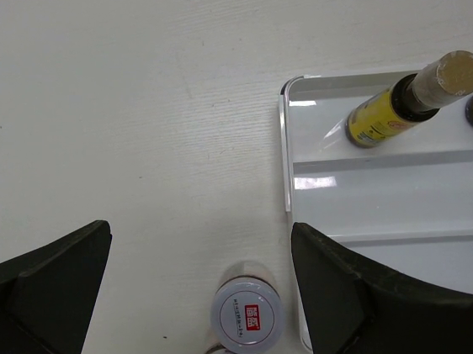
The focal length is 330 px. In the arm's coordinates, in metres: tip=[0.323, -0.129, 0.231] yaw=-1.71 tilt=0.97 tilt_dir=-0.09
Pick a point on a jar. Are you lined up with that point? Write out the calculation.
Jar: pixel (247, 311)
Spot straight below the gripper: (222, 224)
Error right in the picture ~ 0.025 m
Error up in the picture ~ -0.069 m
Picture right, in the arm's axes = (cos(yaw), sin(yaw)) = (cos(-1.71), sin(-1.71)) = (-0.139, -0.990)
Picture up, in the arm's axes = (-sin(yaw), cos(yaw)) = (0.990, -0.139)
Move = error right * picture right + error up * picture up = 0.025 * (-0.139, -0.990) + (-0.069) * (0.990, -0.139) = (-0.072, -0.015) m
New position = tip + move = (0.323, -0.129) + (-0.072, -0.015) = (0.251, -0.144) m
Distance to move = sqrt((-0.072)**2 + (-0.015)**2) = 0.074 m
Lined up (within 0.02 m)? 0.074 >= 0.02, so no
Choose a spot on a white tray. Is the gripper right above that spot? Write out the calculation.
White tray: pixel (401, 202)
Spot straight below the gripper: (222, 224)
Error right in the picture ~ 0.187 m
Error up in the picture ~ 0.022 m
Picture right, in the arm's axes = (cos(yaw), sin(yaw)) = (cos(-1.71), sin(-1.71)) = (-0.139, -0.990)
Picture up, in the arm's axes = (-sin(yaw), cos(yaw)) = (0.990, -0.139)
Move = error right * picture right + error up * picture up = 0.187 * (-0.139, -0.990) + 0.022 * (0.990, -0.139) = (-0.004, -0.188) m
New position = tip + move = (0.323, -0.129) + (-0.004, -0.188) = (0.319, -0.317) m
Distance to move = sqrt((-0.004)**2 + (-0.188)**2) = 0.188 m
Lined up (within 0.02 m)? 0.188 >= 0.02, so no
